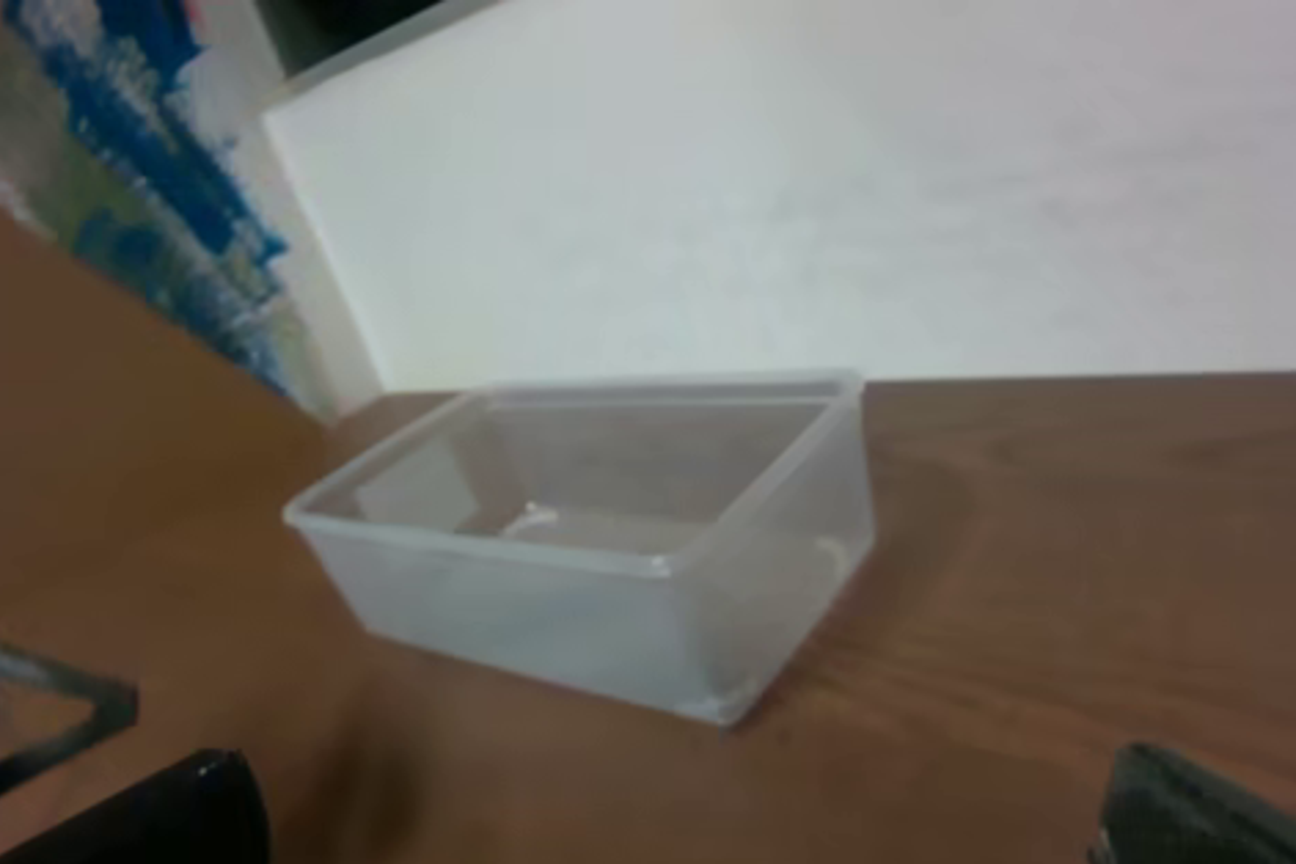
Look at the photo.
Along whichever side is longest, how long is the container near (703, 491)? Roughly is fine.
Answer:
314 millimetres
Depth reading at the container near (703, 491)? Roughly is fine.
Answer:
560 millimetres
